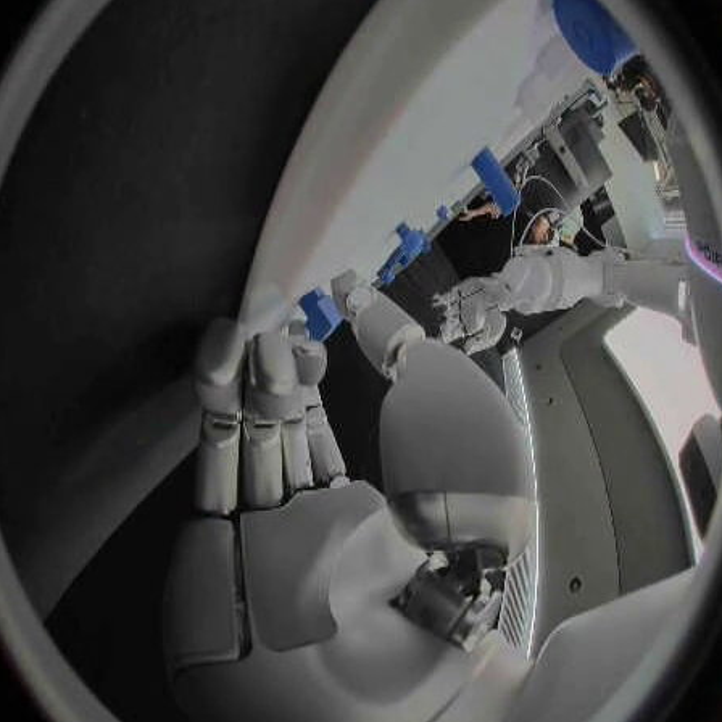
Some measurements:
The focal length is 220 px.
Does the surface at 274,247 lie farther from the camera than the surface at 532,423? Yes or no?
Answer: No
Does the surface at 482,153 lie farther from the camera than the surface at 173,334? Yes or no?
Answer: Yes
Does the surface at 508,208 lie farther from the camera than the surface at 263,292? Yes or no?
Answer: Yes
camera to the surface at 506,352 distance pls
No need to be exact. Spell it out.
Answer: Two hundred ninety centimetres
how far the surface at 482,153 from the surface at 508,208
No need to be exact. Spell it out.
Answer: Three centimetres
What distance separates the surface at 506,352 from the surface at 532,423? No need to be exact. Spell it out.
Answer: Ninety-six centimetres
